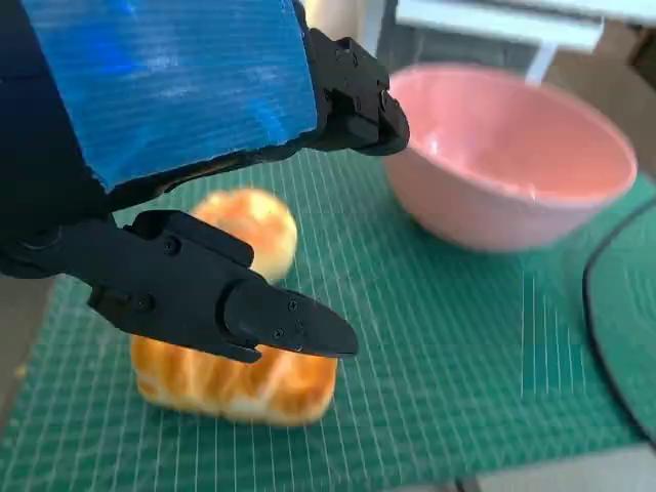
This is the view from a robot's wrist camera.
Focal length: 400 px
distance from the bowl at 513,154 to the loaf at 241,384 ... 0.328m
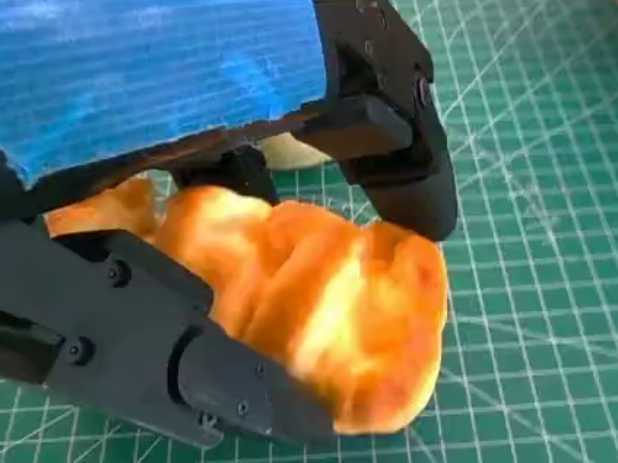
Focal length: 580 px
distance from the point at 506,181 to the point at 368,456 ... 0.110m
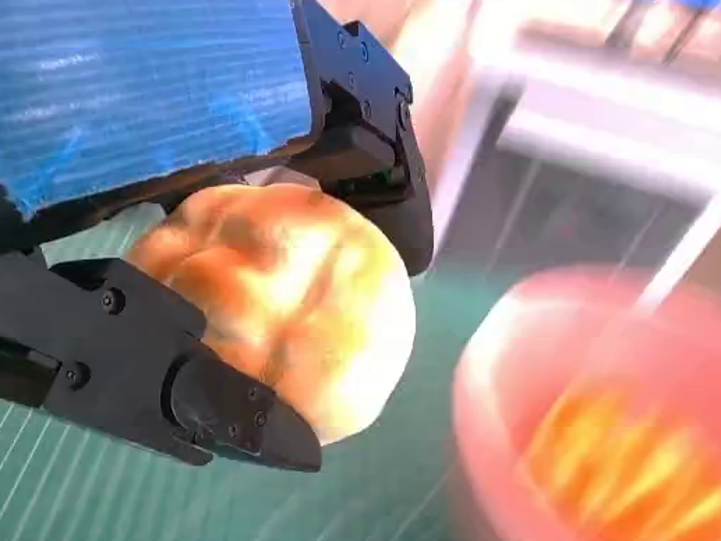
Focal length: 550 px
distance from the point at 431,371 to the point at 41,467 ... 0.203m
